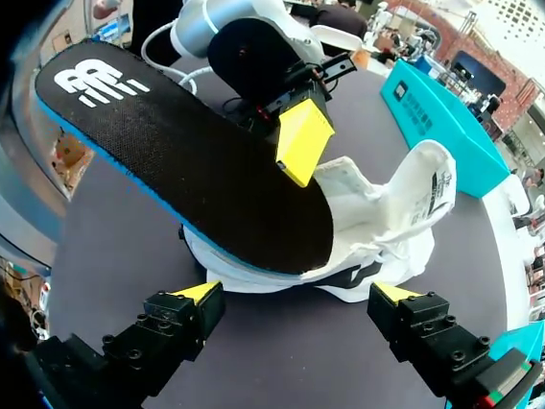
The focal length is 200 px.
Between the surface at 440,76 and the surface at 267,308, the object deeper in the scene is the surface at 440,76.
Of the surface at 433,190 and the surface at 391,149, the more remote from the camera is the surface at 391,149.
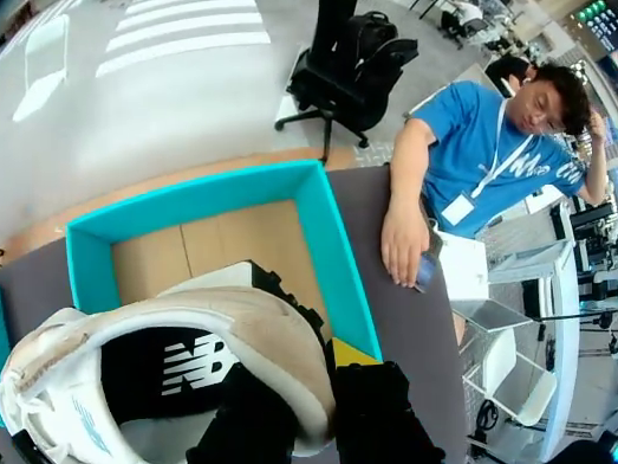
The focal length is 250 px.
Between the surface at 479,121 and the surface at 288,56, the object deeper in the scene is the surface at 288,56.
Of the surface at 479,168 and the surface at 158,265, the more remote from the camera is the surface at 479,168.
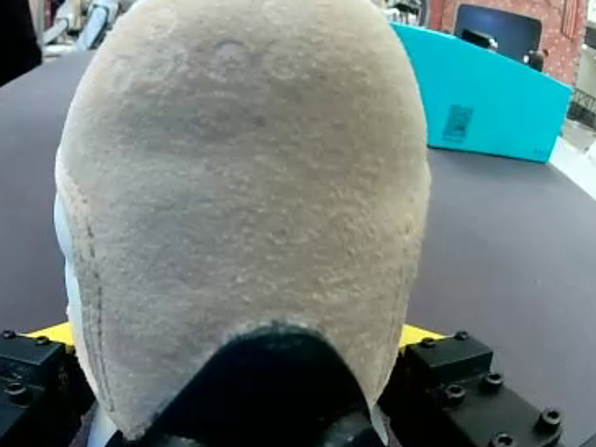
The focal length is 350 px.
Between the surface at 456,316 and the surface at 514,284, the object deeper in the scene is the surface at 514,284.
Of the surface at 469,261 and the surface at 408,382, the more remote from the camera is the surface at 469,261.
